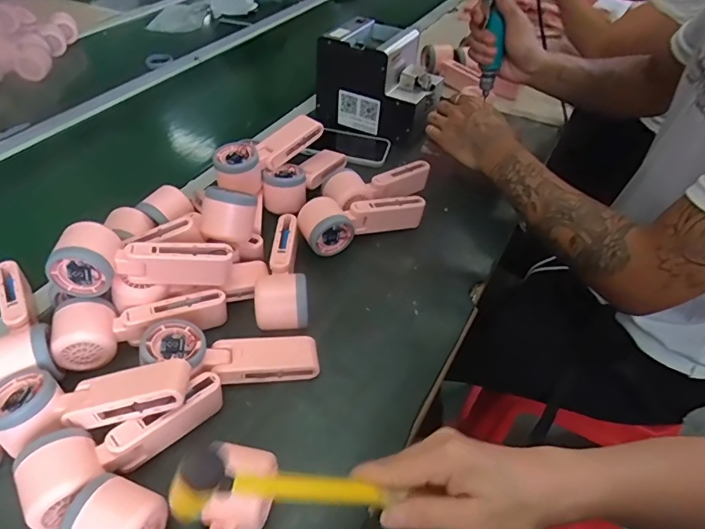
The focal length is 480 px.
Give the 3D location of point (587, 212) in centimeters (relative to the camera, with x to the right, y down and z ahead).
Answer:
(26.1, -5.8, 55.2)

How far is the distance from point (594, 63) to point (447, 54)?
1.027ft

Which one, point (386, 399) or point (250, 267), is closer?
point (386, 399)

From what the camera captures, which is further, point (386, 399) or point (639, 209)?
point (639, 209)

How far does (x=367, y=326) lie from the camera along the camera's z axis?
0.537 meters

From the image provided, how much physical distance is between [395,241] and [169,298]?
293mm

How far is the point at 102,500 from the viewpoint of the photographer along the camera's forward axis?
1.140ft

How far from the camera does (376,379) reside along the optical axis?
1.619 feet

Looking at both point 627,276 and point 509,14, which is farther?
point 509,14

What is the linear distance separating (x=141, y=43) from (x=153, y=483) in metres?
1.125

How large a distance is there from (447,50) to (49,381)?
89.1 centimetres

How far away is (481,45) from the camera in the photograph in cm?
71.7

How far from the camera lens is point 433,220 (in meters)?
0.674

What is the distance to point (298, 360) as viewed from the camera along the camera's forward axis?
47.2 cm

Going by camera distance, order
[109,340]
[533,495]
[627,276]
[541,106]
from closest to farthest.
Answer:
[533,495]
[109,340]
[627,276]
[541,106]

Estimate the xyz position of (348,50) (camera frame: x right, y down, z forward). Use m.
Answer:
(-0.008, -0.335, 0.755)

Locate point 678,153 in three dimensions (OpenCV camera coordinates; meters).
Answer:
(0.355, -0.121, 0.544)

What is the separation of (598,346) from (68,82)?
1168 mm

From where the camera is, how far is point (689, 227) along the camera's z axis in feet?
1.528

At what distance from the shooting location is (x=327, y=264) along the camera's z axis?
1.943 ft

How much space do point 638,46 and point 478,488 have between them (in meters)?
0.971

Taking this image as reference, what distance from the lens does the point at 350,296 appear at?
1.845 ft

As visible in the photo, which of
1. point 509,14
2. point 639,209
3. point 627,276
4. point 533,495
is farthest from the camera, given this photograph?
point 509,14
